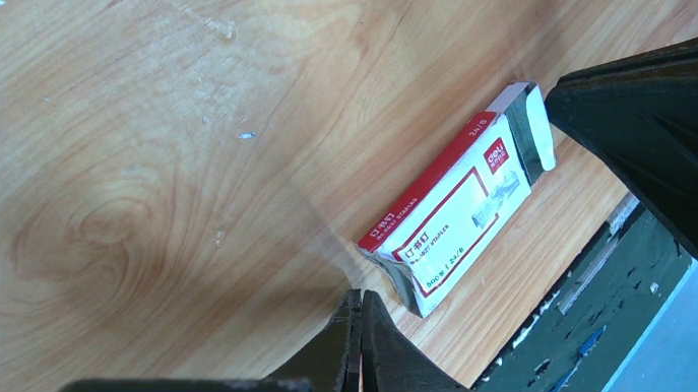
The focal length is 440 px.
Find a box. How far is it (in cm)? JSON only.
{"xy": [427, 241], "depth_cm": 14.9}
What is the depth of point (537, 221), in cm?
20.3
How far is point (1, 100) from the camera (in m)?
0.086
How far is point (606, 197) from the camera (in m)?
0.232
